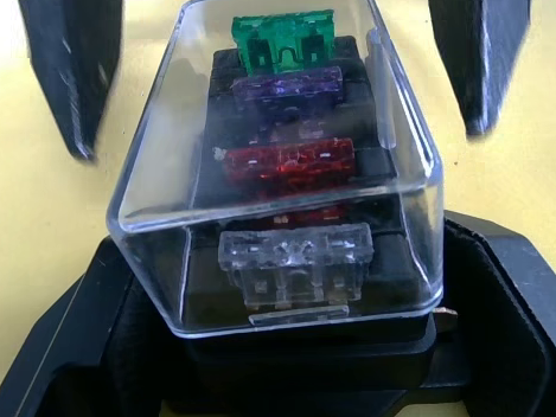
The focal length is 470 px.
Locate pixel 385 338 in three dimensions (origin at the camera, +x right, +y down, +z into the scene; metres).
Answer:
(0.015, 0.018, 0.067)

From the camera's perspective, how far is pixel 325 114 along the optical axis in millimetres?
78

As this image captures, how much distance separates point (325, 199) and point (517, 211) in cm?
7.2

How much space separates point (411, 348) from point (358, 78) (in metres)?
0.046

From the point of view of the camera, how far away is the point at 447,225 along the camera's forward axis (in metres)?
0.082

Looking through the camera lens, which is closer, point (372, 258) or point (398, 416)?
point (372, 258)

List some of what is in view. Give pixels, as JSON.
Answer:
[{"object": "clear cover", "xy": [281, 133]}]

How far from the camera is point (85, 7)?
8.5 cm

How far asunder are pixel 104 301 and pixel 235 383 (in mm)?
23

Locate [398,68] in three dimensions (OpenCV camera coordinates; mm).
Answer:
(19, -22, 74)

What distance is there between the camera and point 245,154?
0.069 meters

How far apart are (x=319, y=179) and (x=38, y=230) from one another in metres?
0.079

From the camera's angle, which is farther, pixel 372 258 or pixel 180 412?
pixel 180 412

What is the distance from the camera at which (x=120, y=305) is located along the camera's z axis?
65mm

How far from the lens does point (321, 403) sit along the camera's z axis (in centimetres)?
7.4

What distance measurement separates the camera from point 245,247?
5.9 cm

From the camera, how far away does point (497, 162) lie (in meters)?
0.120
